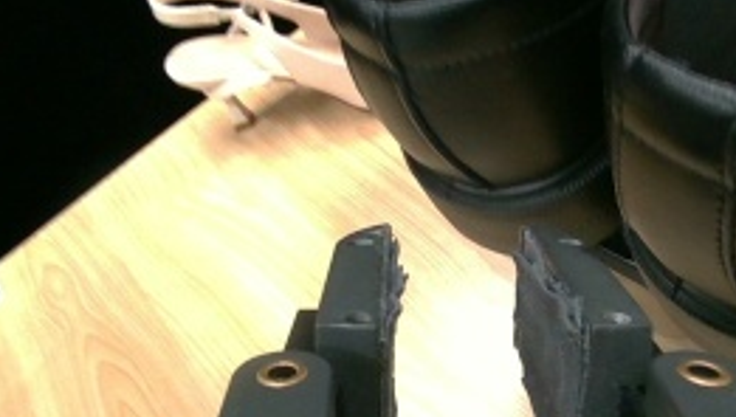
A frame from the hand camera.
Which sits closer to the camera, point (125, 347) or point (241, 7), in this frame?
point (125, 347)
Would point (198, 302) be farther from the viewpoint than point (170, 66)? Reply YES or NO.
NO
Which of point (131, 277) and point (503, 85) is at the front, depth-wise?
point (503, 85)
